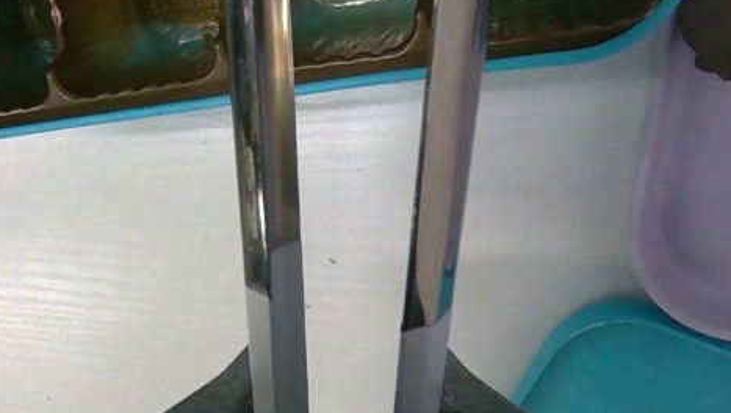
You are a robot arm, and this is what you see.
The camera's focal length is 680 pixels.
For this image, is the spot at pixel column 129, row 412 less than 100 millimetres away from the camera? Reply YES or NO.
NO
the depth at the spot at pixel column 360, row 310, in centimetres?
22.2 centimetres
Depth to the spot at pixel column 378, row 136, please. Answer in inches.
7.7 inches
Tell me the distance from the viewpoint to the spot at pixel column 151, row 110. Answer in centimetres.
14.3 centimetres
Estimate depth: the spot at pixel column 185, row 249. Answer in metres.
0.228 metres
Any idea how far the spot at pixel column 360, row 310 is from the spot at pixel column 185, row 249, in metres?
0.063 metres
